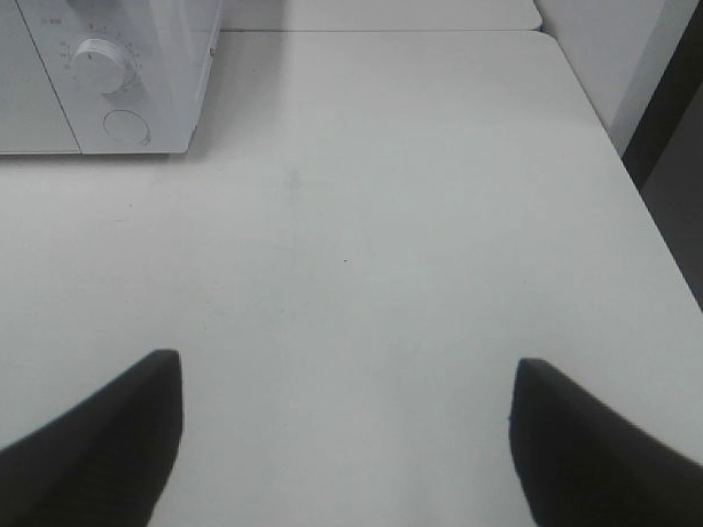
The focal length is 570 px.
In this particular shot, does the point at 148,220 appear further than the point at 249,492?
Yes

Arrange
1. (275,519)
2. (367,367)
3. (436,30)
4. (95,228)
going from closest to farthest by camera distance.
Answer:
(275,519)
(367,367)
(95,228)
(436,30)

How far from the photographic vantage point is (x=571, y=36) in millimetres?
631

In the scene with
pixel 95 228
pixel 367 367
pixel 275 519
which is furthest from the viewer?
pixel 95 228

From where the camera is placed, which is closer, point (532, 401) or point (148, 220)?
point (532, 401)

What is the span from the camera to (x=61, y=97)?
45.4 cm

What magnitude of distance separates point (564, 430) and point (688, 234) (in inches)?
49.51

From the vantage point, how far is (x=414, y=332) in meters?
0.41

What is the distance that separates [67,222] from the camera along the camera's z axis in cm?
47.2

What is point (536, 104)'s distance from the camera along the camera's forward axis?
584 millimetres

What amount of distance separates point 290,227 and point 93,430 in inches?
15.41

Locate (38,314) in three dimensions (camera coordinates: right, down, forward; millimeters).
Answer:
(-223, 36, 415)

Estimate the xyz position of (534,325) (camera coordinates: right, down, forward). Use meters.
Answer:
(0.131, 0.045, 0.413)

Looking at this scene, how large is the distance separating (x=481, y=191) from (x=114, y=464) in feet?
1.48

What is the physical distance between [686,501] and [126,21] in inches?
17.34

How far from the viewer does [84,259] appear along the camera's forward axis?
0.45 meters

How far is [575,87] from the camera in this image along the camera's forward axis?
1.983 feet

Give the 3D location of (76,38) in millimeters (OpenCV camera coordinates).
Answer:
(-199, -164, 416)

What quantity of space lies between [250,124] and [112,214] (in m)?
0.16

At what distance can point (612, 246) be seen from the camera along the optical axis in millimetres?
463

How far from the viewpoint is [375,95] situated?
58.9 cm

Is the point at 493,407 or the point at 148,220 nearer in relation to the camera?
the point at 493,407

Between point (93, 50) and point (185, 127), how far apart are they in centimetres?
9.4
